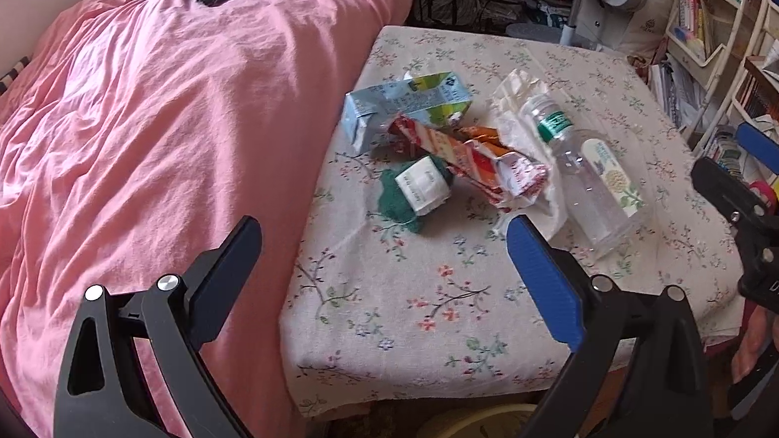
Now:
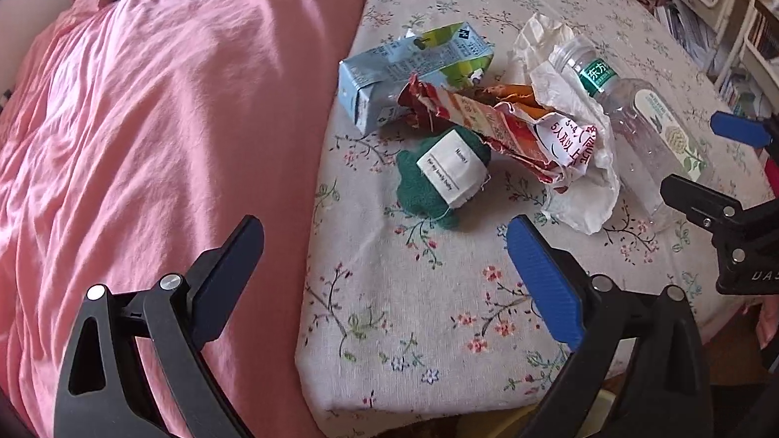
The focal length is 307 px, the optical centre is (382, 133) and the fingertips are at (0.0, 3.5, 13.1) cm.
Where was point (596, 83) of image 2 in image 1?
[553, 130]
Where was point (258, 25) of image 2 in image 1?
[281, 50]
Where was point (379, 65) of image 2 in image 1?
[377, 100]
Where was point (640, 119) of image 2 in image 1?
[584, 162]
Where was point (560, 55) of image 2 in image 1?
[527, 106]
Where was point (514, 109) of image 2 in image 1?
[480, 146]
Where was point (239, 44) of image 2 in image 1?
[264, 65]
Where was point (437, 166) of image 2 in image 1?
[411, 182]
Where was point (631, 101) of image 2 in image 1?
[578, 148]
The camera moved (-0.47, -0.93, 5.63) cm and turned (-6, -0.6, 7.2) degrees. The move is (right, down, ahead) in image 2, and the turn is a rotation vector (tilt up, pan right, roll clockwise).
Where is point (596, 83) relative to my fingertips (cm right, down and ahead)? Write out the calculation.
Same point in image 1: (553, 130)
Lens distortion: too large to triangulate
Depth ≈ 18.0 cm
Right of the camera ≈ 15.5 cm
Down from the camera ≈ -3.6 cm
From the fingertips = (right, down, depth) - fingertips = (15.5, -3.6, 18.0) - (0.0, 3.5, 13.1) = (15.5, -7.1, 4.9) cm
Would closing now pinch that exact spot? no
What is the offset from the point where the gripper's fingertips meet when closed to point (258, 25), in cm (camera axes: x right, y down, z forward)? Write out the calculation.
Same point in image 1: (281, 50)
Lens distortion: too large to triangulate
Depth ≈ 28.3 cm
Right of the camera ≈ -12.8 cm
Down from the camera ≈ -11.2 cm
From the fingertips = (right, down, depth) - fingertips = (-12.8, -11.2, 28.3) - (0.0, 3.5, 13.1) = (-12.8, -14.7, 15.2) cm
Would closing now pinch that exact spot? no
